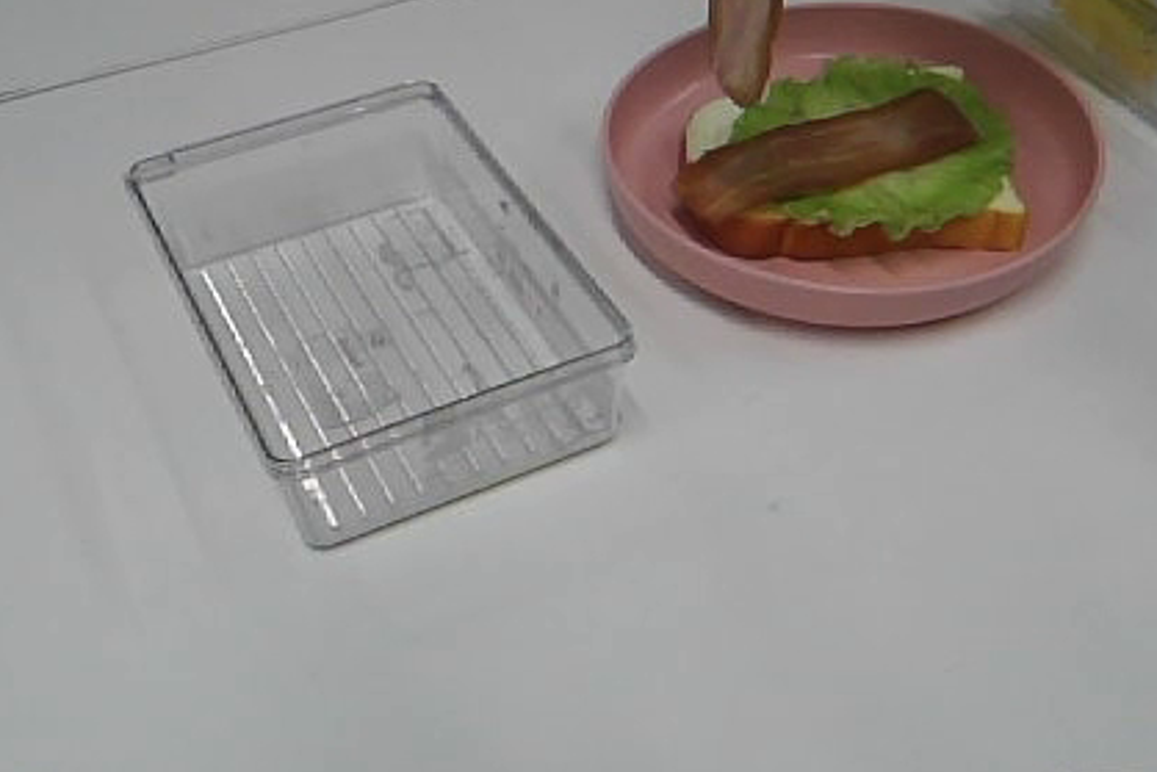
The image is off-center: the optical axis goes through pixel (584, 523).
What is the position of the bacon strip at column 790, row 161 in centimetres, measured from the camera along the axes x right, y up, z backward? [8.3, 14.6, -55.2]
